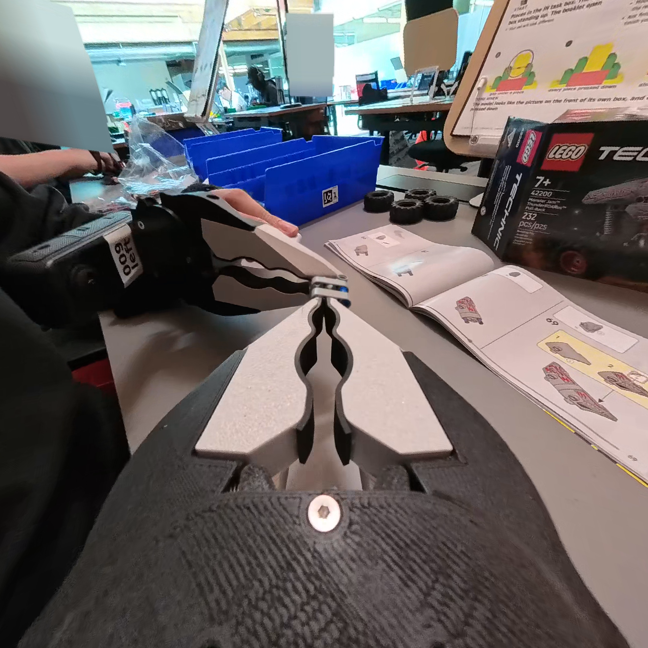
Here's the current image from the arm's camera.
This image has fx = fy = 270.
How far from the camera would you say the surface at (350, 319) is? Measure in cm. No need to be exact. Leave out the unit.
11
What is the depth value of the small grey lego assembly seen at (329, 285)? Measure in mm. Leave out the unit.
167
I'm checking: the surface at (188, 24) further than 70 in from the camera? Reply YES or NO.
YES
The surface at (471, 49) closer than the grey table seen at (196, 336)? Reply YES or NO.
NO
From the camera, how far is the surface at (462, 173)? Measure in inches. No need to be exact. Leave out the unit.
94
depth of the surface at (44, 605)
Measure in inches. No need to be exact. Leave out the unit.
5
